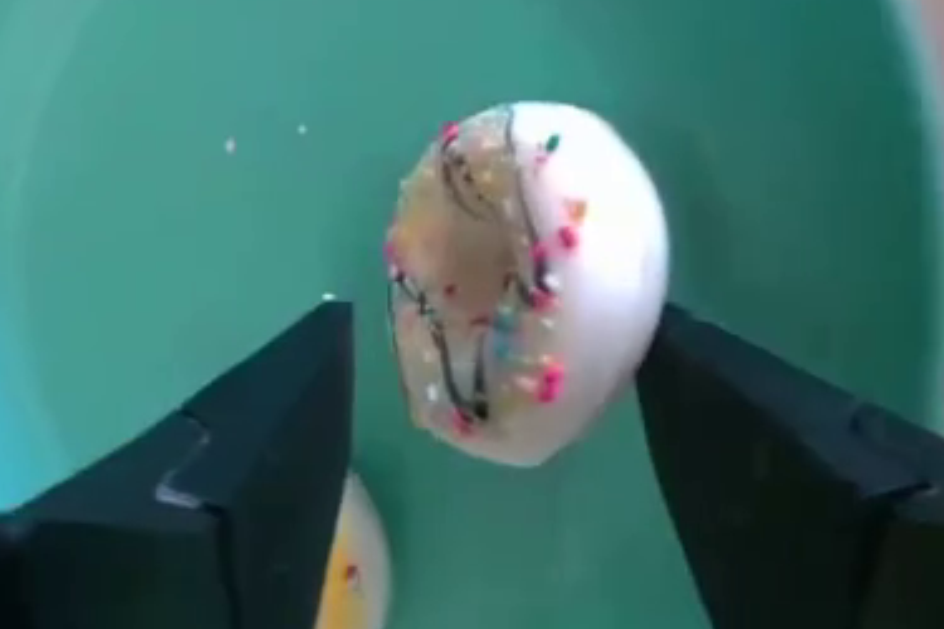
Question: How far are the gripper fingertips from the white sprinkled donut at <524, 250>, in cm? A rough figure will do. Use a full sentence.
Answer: The white sprinkled donut at <524, 250> lies roughly 2 centimeters from the fingertips.

